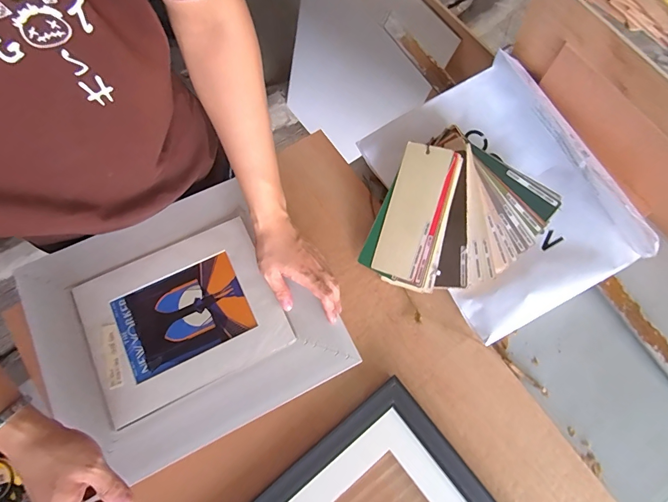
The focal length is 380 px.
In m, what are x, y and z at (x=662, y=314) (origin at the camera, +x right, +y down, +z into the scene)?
(0.526, 0.102, 0.601)

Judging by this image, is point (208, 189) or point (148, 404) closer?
point (148, 404)

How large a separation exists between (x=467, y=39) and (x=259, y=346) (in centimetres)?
72.8

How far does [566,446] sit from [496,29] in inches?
69.22

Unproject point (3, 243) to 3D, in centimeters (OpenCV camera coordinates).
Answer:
(-111.5, -2.5, 126.3)

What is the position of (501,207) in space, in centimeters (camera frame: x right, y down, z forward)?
(25.2, -6.6, 56.4)

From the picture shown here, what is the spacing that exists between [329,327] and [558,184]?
43.5 centimetres

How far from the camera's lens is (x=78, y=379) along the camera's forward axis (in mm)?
493

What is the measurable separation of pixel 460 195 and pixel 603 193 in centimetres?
22.7

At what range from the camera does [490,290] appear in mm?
561

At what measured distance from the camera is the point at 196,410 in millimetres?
495

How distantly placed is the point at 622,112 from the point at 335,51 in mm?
839

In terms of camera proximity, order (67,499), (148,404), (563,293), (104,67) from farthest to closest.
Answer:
(563,293), (148,404), (67,499), (104,67)

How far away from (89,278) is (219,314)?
0.19 metres

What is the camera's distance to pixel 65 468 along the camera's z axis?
35.7 centimetres

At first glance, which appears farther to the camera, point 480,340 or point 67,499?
point 480,340

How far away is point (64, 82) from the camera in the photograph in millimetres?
253

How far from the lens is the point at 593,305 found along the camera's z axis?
59.4 centimetres

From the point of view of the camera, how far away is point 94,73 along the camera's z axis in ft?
0.85

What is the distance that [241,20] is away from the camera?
1.151 feet

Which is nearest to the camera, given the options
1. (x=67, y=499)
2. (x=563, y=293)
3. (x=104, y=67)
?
(x=104, y=67)

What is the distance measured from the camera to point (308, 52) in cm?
123.4
